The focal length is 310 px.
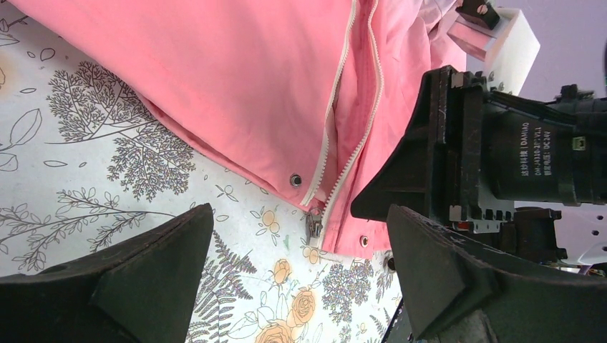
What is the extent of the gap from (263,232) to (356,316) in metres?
0.14

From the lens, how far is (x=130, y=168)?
0.580ft

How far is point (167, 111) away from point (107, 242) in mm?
78

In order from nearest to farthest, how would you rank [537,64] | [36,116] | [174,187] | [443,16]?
[36,116]
[174,187]
[443,16]
[537,64]

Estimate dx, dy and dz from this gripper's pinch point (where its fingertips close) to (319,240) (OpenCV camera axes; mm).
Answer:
(15, 38, 119)

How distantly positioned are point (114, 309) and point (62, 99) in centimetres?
13.8

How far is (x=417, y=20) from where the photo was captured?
0.45m

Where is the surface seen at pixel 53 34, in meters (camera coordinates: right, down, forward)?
(-0.132, -0.073, 0.159)

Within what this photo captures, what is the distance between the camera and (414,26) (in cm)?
44.7

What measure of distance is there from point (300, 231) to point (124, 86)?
167mm

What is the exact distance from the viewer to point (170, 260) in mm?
102

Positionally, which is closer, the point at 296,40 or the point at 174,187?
the point at 174,187

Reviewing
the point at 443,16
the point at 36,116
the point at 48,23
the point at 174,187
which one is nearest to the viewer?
the point at 48,23

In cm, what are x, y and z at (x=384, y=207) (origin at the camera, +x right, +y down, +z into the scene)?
(5.7, 2.4, 22.3)

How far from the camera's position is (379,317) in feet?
1.09

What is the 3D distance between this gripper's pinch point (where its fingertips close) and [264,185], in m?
0.09

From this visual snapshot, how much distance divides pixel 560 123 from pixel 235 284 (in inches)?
8.48

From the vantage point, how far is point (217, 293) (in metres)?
0.20

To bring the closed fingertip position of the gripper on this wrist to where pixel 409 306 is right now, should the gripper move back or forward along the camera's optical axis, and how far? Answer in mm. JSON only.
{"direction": "back", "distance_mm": 30}

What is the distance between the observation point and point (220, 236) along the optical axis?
21.2 centimetres

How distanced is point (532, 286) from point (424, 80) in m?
0.17

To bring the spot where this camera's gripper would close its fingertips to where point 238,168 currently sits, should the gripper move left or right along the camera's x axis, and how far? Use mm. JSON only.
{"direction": "left", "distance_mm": 46}

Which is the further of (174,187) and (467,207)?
(174,187)

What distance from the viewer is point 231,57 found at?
0.695ft

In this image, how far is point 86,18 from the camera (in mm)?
140

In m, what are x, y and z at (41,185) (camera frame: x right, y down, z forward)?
(-0.128, 0.005, 0.148)

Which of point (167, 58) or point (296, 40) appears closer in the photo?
point (167, 58)
